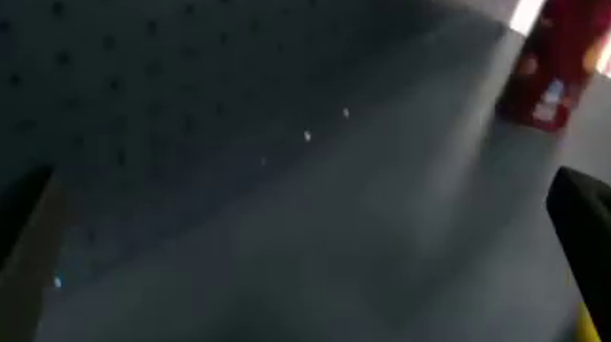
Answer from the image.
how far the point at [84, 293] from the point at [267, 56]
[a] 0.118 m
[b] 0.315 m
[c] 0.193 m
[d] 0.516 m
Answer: [c] 0.193 m
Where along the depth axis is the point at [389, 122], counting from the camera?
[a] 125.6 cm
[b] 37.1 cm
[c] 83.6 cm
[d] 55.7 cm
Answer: [d] 55.7 cm
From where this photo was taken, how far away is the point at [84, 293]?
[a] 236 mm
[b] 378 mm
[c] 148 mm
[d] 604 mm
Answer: [b] 378 mm
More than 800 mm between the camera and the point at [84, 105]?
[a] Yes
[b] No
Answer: [b] No
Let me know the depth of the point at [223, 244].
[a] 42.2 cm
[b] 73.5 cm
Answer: [a] 42.2 cm
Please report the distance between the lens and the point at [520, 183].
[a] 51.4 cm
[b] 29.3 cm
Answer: [a] 51.4 cm
